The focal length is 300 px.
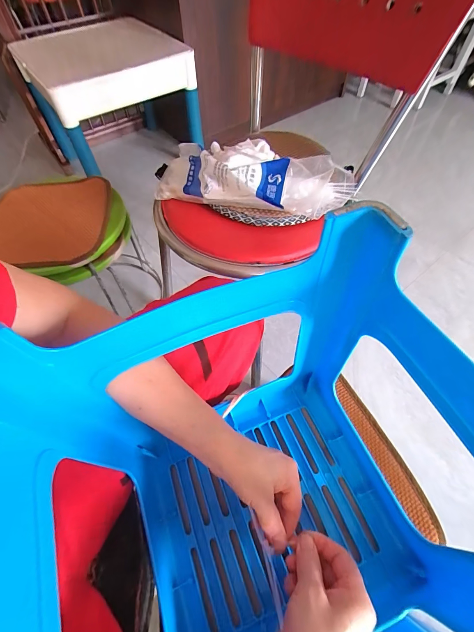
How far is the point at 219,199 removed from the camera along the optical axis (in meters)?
0.538

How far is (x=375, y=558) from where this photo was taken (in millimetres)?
356

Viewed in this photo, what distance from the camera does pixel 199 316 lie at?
0.276 meters

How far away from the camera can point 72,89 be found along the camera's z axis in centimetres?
84.7

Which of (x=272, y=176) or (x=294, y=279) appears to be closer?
(x=294, y=279)

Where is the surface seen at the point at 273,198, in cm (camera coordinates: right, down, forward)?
(6.0, -19.4, 50.0)

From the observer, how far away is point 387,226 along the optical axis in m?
0.221

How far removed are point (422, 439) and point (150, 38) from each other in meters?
1.569

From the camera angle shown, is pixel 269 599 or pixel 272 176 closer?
pixel 269 599

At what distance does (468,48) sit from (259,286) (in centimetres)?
234.7

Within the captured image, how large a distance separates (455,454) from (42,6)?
6.843ft

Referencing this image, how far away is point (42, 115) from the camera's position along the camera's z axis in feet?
3.980

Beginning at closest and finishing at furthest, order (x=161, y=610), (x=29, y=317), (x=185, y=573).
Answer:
(x=29, y=317)
(x=161, y=610)
(x=185, y=573)

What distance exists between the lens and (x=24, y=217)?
680mm

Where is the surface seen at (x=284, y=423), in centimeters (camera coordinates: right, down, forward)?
(7.0, 15.7, 44.3)

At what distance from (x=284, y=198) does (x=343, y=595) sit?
1.630 ft

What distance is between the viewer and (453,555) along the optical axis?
0.921ft

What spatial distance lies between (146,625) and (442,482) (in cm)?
68.9

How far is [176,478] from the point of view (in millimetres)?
413

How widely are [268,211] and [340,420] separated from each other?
1.191ft

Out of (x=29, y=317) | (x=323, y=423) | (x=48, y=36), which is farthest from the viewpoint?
(x=48, y=36)

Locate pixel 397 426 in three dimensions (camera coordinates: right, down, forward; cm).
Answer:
(39.6, 27.3, 74.6)

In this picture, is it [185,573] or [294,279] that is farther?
[185,573]
